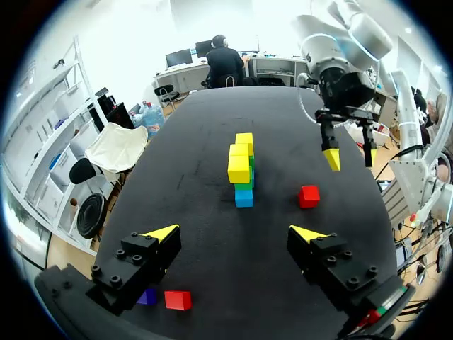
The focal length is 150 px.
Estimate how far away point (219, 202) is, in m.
0.284
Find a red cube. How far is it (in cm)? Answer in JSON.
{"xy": [308, 195], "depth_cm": 23.7}
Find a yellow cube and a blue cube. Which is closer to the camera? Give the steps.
Yellow cube: pixel (238, 163), depth ≈ 22.2 cm
Blue cube: pixel (243, 196), depth ≈ 25.1 cm
Compare the depths: 22.2 < 25.1
Closer: yellow cube
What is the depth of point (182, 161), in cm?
37.0
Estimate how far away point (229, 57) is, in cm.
144.8
